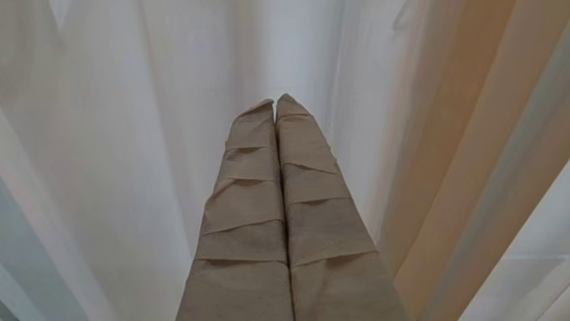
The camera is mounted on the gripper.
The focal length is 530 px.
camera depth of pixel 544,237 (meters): 0.783
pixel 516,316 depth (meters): 0.934
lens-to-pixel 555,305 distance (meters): 0.962
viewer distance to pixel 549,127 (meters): 0.565
